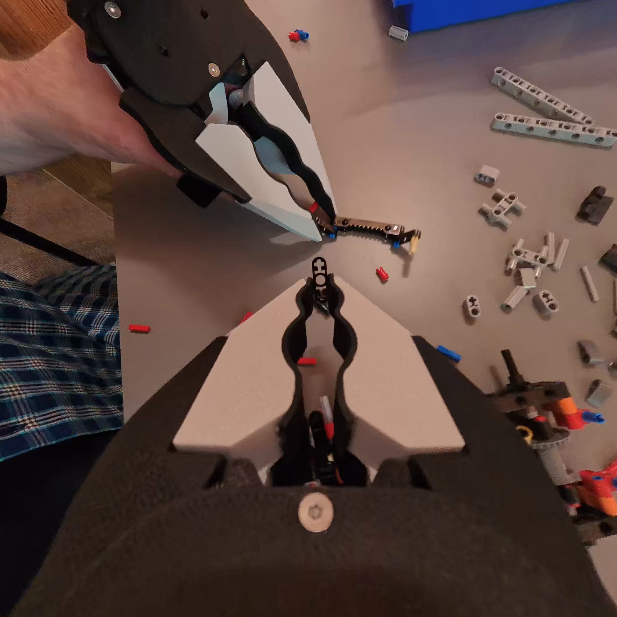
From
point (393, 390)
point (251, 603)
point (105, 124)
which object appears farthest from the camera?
point (105, 124)

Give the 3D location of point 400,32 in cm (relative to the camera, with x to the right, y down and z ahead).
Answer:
(8.4, -24.8, 26.2)

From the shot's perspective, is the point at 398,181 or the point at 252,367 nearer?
the point at 252,367

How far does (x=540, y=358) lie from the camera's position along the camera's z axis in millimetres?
185

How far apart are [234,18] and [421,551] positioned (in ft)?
0.739

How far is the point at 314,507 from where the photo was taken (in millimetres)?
52

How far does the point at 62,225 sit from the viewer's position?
1258 mm

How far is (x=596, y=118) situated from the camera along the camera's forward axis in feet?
0.725

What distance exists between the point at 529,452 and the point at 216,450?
6.6 centimetres

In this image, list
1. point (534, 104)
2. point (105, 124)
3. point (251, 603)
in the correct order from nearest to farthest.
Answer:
point (251, 603) < point (105, 124) < point (534, 104)

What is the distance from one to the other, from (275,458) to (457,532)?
42mm

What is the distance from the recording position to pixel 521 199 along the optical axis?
0.214m

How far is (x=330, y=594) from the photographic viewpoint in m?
0.041

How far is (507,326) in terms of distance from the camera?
19.3 centimetres

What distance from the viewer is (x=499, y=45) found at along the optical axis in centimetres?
25.2

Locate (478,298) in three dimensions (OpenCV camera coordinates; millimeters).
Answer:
(118, -6, 201)

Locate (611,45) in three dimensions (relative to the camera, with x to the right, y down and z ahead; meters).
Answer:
(0.252, -0.218, 0.235)

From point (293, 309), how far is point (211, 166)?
10.8 centimetres

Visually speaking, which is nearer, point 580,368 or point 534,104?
point 580,368

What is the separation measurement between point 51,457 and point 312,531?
0.230 metres

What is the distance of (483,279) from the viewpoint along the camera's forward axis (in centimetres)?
20.4

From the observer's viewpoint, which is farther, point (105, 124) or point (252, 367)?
point (105, 124)

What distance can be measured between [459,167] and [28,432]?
331mm
